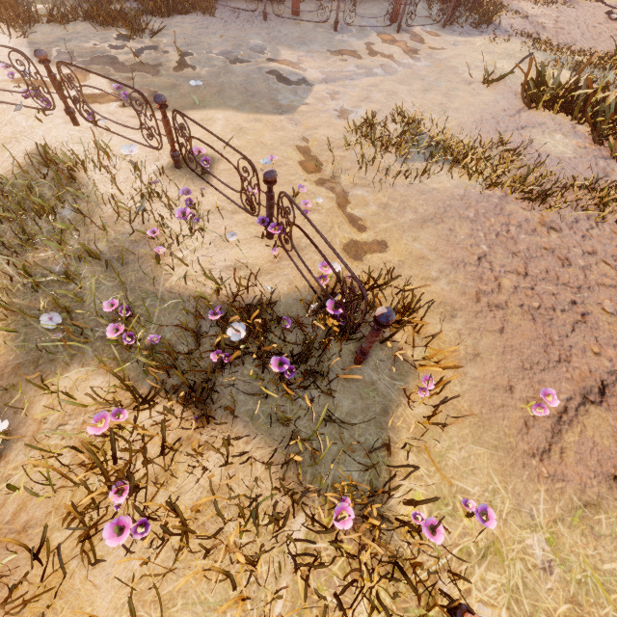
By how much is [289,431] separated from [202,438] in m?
0.77

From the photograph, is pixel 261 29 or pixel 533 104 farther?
pixel 261 29

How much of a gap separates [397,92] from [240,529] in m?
8.30

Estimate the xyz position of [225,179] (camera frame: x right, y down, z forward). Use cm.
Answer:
(-126, -194, 466)

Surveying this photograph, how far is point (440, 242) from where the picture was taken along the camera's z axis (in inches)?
175

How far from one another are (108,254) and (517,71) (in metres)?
10.7

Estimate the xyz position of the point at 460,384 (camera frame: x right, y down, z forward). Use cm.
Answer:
(158, 79, 321)

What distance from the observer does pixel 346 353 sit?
10.8 feet

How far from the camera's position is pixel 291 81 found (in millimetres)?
6758

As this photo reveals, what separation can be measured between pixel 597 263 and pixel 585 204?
1.30 meters

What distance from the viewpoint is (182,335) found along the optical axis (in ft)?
10.7

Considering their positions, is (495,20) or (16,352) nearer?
(16,352)

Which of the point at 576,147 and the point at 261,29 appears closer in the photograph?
the point at 576,147

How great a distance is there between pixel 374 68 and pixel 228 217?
6.35m

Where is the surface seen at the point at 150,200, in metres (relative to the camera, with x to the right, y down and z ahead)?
(-2.19, -1.51, 4.29)

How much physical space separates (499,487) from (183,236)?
13.9 ft

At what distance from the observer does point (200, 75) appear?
6.49 m

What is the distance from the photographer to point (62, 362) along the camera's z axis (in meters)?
3.15

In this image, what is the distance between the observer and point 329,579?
7.43ft

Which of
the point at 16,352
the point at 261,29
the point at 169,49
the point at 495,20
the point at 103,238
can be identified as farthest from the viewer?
the point at 495,20

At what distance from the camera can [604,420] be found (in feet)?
10.3

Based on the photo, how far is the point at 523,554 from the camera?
2.46 metres

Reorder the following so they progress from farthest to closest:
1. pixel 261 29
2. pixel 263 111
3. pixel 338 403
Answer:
pixel 261 29 → pixel 263 111 → pixel 338 403
